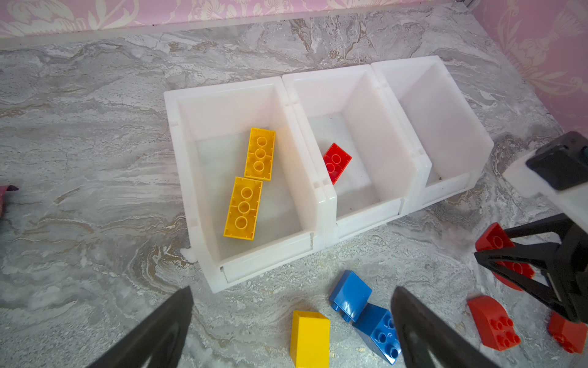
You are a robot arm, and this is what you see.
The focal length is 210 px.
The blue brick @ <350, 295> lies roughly 6.6 in from the fingertips.
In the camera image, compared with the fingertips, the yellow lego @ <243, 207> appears higher.
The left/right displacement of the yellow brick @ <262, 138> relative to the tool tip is 1.4 in to the left.
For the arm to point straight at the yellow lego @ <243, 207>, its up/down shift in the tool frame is 1.7 in down.
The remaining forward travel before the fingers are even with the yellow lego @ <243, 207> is 5.4 in.
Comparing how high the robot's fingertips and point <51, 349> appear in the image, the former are higher.
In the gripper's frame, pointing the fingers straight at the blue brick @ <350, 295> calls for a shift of 2.7 in to the right and 4.9 in down.
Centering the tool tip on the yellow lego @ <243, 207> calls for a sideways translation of 2.0 in to the left.
